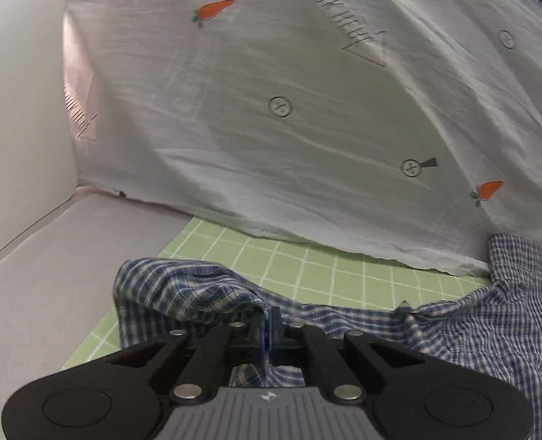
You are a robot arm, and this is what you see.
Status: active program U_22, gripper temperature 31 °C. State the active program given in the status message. The active program is U_22.
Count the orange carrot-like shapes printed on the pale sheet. There are two orange carrot-like shapes on the sheet.
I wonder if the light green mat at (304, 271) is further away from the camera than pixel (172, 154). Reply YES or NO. NO
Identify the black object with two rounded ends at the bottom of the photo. It is the gripper of the robot or hand-held device.
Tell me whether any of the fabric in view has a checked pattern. Yes, the dark fabric has a small checked pattern.
